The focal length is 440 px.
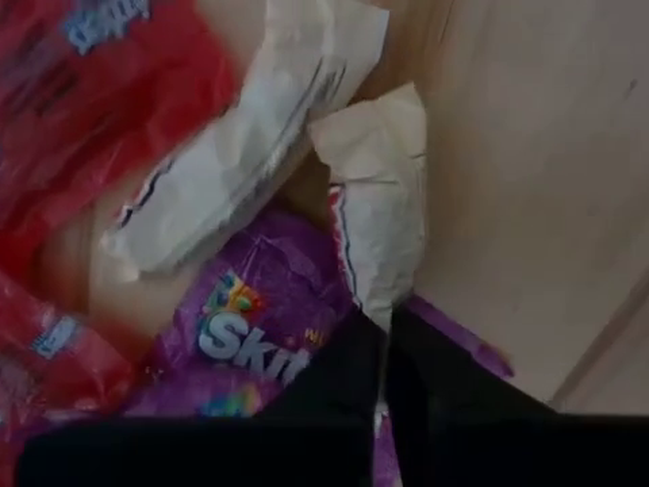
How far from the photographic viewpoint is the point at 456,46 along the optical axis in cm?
9.3

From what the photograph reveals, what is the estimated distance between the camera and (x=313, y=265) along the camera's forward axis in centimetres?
11.2

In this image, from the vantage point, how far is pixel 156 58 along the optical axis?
0.317 ft

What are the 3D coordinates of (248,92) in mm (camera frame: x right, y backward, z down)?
(-17, -97, -33)

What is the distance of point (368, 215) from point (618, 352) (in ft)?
0.269

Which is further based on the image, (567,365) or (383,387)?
(567,365)

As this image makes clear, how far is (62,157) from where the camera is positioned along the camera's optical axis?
0.106 metres

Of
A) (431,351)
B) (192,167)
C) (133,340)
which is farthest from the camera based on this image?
(133,340)

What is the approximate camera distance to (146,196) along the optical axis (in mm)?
108

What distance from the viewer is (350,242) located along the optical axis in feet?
0.303

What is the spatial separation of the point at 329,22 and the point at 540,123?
0.051m

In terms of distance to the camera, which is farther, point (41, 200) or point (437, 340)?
point (41, 200)

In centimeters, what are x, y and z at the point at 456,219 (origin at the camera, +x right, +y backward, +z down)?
(3.2, -10.7, -0.6)

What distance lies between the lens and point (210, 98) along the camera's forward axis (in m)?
0.101

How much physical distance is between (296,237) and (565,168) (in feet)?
0.213

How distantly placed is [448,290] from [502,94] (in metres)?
0.049

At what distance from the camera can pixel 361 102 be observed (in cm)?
9.1

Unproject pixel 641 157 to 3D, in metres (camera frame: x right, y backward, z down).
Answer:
(0.071, -0.096, -0.019)

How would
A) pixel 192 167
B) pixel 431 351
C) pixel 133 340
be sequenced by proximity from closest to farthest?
pixel 431 351 → pixel 192 167 → pixel 133 340

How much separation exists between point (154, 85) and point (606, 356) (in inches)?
5.23

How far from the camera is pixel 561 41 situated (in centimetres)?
9.0

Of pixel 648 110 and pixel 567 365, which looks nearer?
pixel 648 110

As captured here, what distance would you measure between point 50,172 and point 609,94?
130mm
